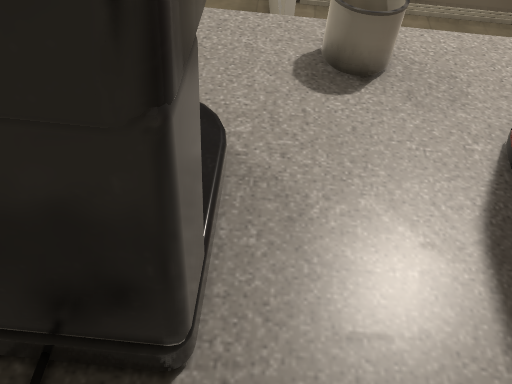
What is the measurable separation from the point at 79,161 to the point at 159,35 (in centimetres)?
5.4

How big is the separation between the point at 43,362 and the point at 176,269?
0.442ft

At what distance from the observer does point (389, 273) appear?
368 millimetres

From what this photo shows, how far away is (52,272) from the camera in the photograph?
0.724 ft

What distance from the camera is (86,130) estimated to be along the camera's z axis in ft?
0.503

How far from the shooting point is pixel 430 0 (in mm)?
2518

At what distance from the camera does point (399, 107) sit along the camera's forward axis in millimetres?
511

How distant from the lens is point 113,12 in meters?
0.124

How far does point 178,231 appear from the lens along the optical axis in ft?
0.666

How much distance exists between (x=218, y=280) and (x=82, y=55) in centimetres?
24.7

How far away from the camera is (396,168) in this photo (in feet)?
1.468

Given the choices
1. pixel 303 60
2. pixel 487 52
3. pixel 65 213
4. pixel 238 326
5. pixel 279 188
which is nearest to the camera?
pixel 65 213

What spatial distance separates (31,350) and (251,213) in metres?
0.190

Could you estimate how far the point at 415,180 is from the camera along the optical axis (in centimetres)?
43.8

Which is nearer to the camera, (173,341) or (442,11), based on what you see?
(173,341)

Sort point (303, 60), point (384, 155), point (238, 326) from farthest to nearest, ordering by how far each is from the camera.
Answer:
point (303, 60) > point (384, 155) > point (238, 326)

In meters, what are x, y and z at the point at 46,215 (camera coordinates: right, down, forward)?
(-0.083, 0.009, 0.188)

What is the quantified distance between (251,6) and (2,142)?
2555mm

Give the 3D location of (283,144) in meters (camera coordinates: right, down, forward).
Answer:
(0.027, -0.046, 0.460)

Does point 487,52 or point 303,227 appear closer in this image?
point 303,227

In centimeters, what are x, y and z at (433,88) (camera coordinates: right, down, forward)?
(20.2, -11.8, 53.9)

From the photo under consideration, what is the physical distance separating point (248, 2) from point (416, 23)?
2.953ft

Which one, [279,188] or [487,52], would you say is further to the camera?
[487,52]
